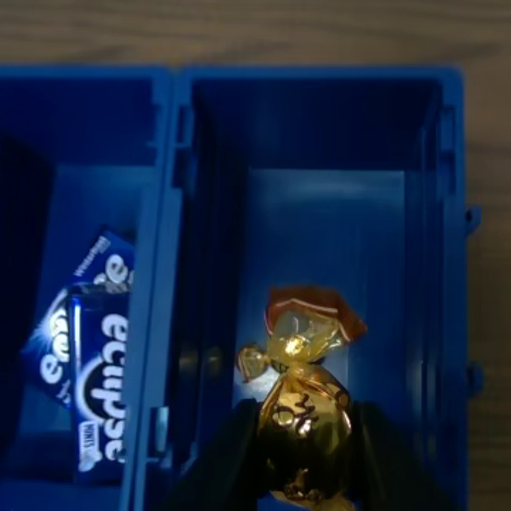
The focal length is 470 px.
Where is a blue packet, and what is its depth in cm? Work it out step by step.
Position in the image: (100, 300)
Endpoints: (98, 284), (98, 483)
Size in the image = 483 - 284 = 199 px
Real size ≈ 8.2 cm
Depth = focal length * real size / size in the image = 470 * 8.2 / 199 = 19.4 cm
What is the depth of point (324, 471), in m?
0.086
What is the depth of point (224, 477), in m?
0.064
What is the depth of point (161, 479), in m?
0.141
